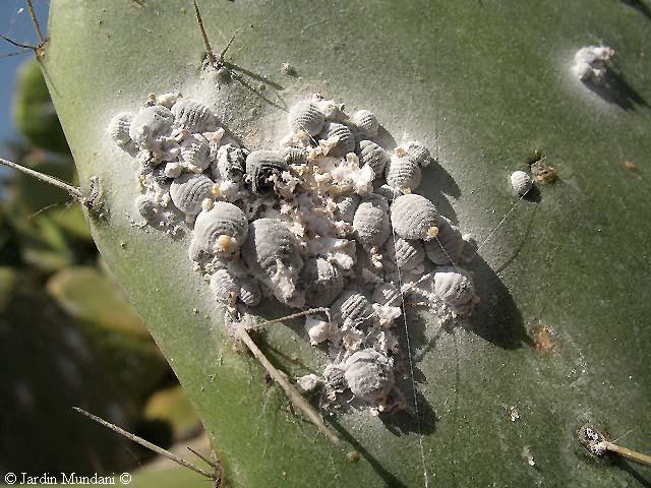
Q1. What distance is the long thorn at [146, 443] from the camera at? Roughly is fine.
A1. 3 inches.

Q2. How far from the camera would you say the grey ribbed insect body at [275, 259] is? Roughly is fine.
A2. 3 inches.

